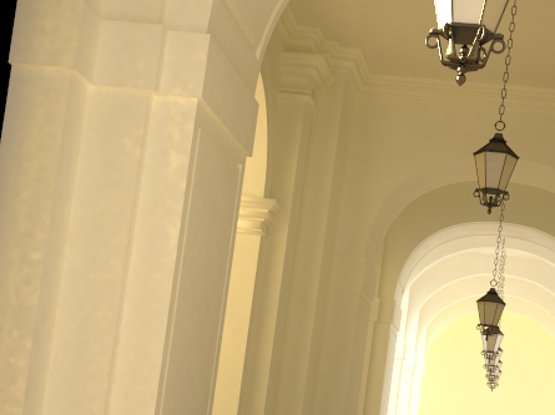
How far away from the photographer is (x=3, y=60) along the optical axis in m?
7.08

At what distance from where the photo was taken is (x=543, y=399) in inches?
1581

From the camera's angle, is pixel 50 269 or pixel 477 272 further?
pixel 477 272

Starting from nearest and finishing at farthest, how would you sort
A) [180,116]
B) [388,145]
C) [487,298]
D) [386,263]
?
1. [180,116]
2. [388,145]
3. [487,298]
4. [386,263]

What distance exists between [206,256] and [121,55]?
1472 mm

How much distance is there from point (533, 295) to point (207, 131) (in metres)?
25.8

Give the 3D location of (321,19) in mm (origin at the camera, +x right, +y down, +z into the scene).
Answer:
(563, -2318, 14152)

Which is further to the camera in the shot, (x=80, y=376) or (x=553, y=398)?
(x=553, y=398)

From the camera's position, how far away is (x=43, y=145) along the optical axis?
7042 millimetres

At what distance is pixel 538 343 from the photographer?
133ft

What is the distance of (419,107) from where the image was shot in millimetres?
15855

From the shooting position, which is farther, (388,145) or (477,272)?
(477,272)

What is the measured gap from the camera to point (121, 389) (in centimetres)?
702

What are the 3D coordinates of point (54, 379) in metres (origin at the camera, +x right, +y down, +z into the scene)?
(-1.43, 1.10, 7.02)

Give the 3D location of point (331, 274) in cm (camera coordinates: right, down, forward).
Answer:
(76, 95, 1550)

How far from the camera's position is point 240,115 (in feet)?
27.1

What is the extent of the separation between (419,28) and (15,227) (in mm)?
8075

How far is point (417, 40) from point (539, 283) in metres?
15.4

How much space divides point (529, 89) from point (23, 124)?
9799 millimetres

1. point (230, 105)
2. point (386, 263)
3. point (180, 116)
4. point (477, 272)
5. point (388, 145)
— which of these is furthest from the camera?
point (477, 272)

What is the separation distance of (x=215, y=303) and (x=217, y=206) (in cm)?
73

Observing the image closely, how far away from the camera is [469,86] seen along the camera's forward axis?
15585 mm

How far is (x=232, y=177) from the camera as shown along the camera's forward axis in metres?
8.33
